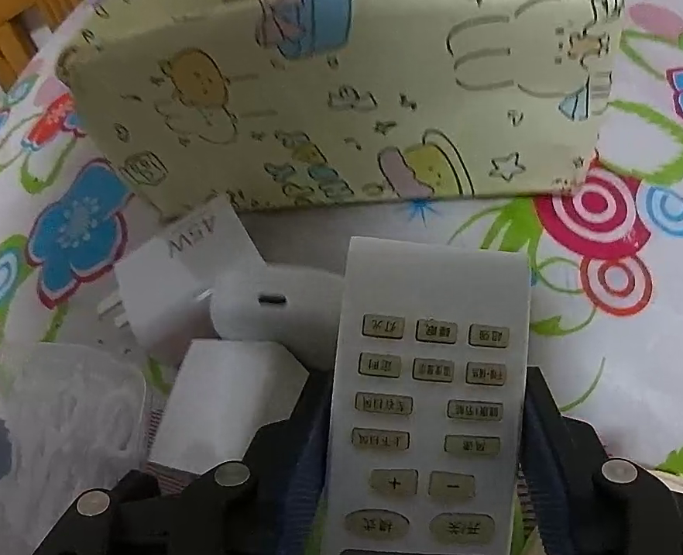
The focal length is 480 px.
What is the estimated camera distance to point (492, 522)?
0.090 metres

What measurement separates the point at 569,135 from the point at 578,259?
50mm

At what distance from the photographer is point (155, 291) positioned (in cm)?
17.0

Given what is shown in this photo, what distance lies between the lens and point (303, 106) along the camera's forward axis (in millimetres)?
151

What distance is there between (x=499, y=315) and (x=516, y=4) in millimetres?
87

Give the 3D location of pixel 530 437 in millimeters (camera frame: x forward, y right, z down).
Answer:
(91, 38, 34)

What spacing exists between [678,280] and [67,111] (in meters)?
0.409

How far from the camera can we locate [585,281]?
16.4cm

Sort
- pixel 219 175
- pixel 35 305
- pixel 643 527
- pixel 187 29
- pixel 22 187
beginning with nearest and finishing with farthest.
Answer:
1. pixel 643 527
2. pixel 187 29
3. pixel 219 175
4. pixel 35 305
5. pixel 22 187

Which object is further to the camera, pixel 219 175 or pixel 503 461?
pixel 219 175

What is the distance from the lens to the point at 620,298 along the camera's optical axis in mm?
157

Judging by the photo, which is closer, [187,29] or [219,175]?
[187,29]

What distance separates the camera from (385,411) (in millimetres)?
100

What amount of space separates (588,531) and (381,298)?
63 millimetres

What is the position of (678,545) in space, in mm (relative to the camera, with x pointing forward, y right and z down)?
(48, 47, 40)

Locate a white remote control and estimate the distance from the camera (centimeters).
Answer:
[425,427], 9.8 centimeters

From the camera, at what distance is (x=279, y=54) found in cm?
13.2

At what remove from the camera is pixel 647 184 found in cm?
17.9
